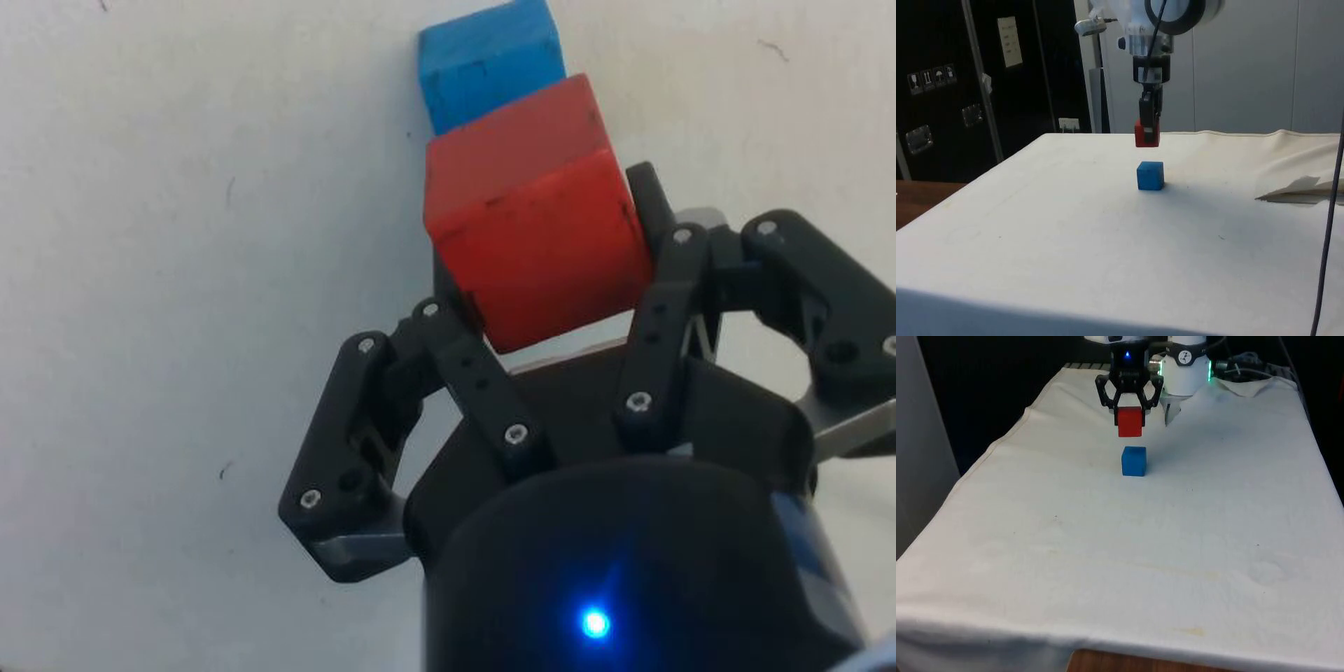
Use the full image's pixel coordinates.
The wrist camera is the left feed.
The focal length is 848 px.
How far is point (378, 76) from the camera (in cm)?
34.0
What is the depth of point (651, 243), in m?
0.194
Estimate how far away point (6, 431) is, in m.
0.455
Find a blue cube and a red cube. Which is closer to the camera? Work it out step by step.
Blue cube: at (486, 63), depth ≈ 28.5 cm
Red cube: at (536, 233), depth ≈ 19.1 cm
Compare the depths: 19.1 < 28.5
Closer: red cube
